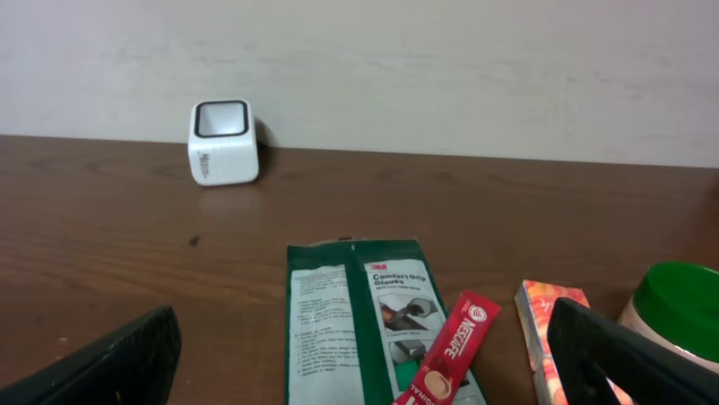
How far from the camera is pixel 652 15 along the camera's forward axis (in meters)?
0.485

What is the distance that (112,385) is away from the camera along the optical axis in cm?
7.1

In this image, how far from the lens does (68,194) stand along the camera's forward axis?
1.572 ft

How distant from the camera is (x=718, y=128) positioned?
21.90 inches

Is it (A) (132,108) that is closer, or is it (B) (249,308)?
(B) (249,308)

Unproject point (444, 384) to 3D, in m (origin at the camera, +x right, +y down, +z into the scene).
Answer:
(0.056, 0.120, 0.241)

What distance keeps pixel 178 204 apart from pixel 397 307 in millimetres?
317

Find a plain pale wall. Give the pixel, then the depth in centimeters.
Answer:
(452,67), 53.7 centimeters

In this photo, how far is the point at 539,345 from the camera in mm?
264

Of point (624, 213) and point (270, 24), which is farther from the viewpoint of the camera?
point (270, 24)

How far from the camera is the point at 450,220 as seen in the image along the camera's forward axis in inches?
17.63

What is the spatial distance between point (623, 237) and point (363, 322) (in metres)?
0.339

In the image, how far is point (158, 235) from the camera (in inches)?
16.00

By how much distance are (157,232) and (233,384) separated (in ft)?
0.739

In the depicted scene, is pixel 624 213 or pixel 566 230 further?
pixel 624 213

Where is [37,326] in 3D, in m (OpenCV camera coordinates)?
(-0.264, 0.102, 0.297)

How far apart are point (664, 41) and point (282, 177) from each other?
1.847 feet

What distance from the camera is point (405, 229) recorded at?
42.9 centimetres
